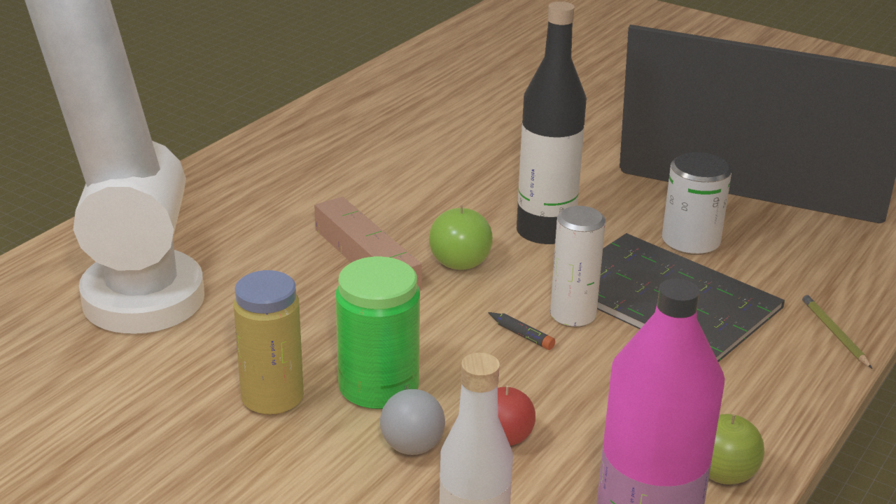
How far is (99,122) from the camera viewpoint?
1321mm

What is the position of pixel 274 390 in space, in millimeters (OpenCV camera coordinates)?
(-176, 140, 1292)

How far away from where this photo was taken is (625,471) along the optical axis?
1.013 meters

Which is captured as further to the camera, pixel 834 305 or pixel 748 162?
pixel 748 162

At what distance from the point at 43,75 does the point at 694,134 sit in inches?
94.22

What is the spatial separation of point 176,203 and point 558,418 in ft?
1.566

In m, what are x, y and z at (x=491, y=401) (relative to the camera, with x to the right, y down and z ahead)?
(0.034, 0.119, 1.015)

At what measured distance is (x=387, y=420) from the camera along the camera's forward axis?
4.063ft

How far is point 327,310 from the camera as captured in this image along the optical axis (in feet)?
4.850

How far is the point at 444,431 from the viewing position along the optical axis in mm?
1297

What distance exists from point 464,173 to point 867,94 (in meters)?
0.538

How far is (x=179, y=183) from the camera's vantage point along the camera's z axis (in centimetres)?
143.4

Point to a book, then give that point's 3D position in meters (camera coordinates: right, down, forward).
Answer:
(653, 264), at (0.250, 0.016, 1.556)

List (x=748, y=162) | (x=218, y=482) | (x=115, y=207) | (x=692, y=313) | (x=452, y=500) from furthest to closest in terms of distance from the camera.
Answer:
(x=748, y=162) → (x=115, y=207) → (x=218, y=482) → (x=452, y=500) → (x=692, y=313)

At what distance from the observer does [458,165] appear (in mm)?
1790

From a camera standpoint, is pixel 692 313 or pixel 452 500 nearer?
pixel 692 313

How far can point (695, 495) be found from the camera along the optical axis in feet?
3.356

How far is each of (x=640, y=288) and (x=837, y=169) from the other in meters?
0.341
